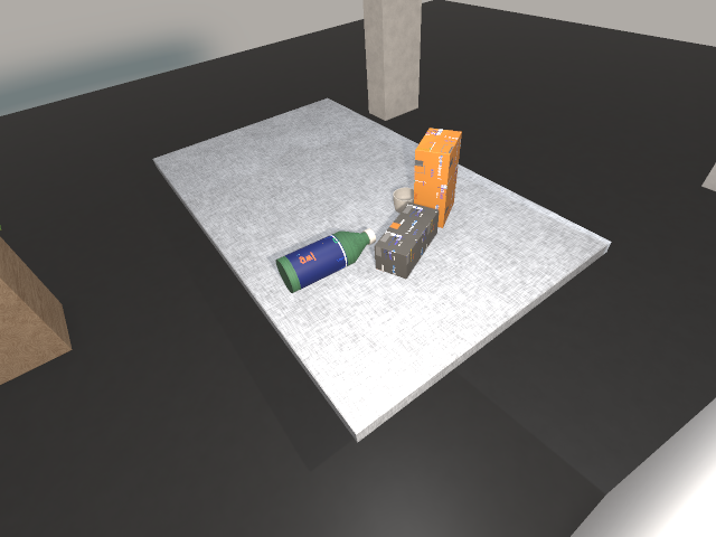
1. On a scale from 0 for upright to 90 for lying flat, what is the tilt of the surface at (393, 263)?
0°
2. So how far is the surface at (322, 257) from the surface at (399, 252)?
13.7cm
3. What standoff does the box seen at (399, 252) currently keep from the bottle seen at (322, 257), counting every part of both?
2.0cm
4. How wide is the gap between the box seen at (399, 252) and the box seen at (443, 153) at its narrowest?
1.2cm
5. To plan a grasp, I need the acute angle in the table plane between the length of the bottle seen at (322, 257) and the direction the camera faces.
62°
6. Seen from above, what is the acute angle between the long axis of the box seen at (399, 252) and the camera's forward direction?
34°
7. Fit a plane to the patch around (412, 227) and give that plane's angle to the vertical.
90°
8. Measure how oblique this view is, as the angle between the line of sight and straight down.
46°
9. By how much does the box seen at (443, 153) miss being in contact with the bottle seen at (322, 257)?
11.5cm
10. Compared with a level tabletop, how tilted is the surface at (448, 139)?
0°
